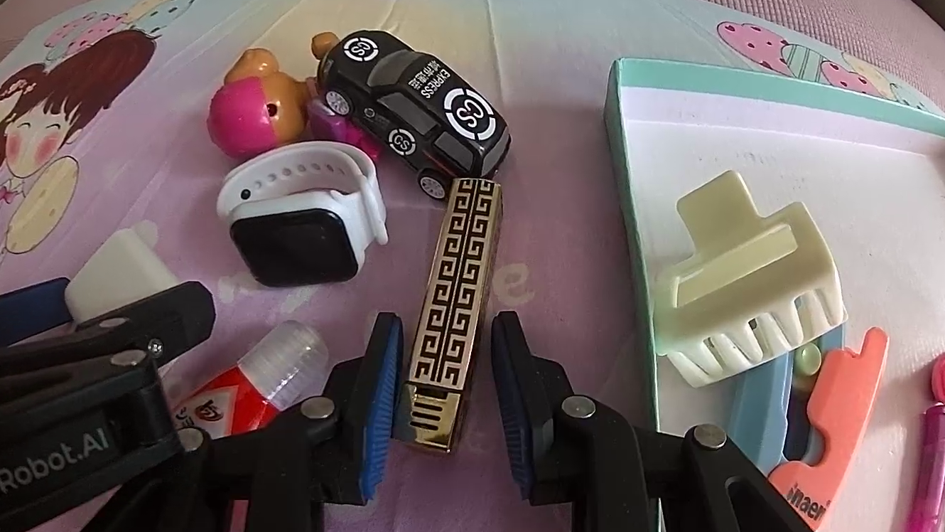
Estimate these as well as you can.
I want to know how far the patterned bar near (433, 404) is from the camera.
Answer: It's roughly 4.0 in from the lens.
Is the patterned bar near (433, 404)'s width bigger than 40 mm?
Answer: No
